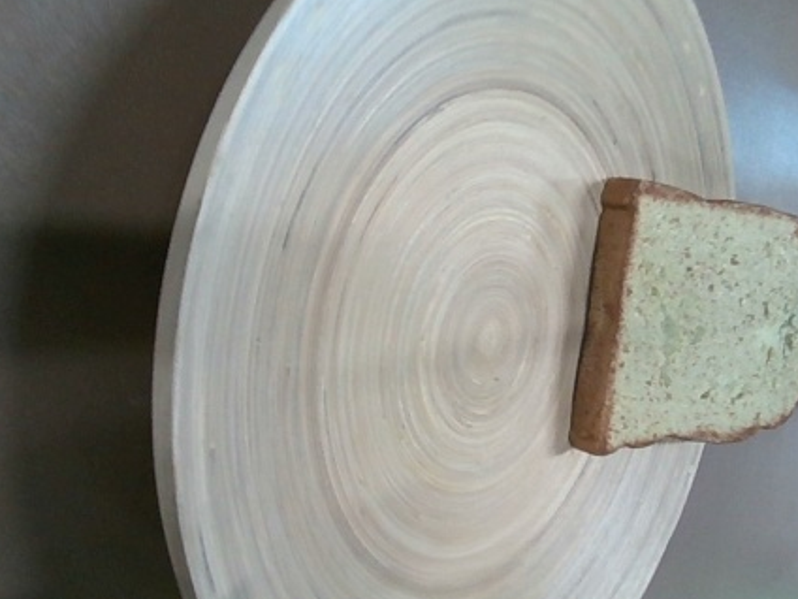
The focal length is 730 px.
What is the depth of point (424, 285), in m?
0.242
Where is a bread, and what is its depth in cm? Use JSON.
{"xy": [708, 289], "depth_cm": 31.9}
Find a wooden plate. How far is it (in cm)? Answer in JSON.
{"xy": [386, 520], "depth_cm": 24.4}
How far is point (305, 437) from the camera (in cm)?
20.5
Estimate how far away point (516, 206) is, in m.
0.269
